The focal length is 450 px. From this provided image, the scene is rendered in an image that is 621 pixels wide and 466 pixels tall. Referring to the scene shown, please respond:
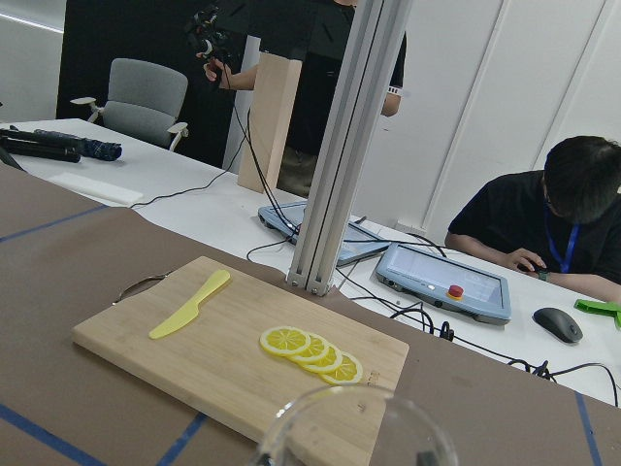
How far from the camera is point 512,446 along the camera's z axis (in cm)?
49.3

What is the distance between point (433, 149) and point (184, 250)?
6.475 feet

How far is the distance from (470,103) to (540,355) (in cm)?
171.3

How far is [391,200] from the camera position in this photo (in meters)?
2.589

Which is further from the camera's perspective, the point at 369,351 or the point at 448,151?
the point at 448,151

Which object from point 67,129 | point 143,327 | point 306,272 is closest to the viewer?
point 143,327

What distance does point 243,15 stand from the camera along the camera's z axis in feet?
4.046

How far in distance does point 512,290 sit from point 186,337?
2.976 ft

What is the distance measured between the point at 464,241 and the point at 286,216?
0.726 meters

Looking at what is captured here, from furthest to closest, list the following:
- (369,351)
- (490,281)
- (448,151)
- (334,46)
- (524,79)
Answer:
(448,151)
(524,79)
(334,46)
(490,281)
(369,351)

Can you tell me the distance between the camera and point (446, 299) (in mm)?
944

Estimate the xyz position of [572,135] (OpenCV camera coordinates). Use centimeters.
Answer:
(128.0, -47.1, 219.5)

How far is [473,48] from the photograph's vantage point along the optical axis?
2.220 meters

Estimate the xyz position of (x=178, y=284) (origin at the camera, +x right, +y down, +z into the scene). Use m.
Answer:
(-0.176, 0.070, 0.591)

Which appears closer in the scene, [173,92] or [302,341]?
[302,341]

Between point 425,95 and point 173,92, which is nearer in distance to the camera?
point 425,95

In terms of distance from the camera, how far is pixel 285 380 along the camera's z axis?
0.476 meters

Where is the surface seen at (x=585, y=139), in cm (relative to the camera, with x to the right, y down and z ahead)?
(78.3, -26.3, 127.9)

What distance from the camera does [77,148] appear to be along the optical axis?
1227 millimetres

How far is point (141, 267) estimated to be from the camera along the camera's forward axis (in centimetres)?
64.2

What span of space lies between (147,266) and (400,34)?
0.461 meters

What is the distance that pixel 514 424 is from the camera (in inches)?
20.66

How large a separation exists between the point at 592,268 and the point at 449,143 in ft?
3.825
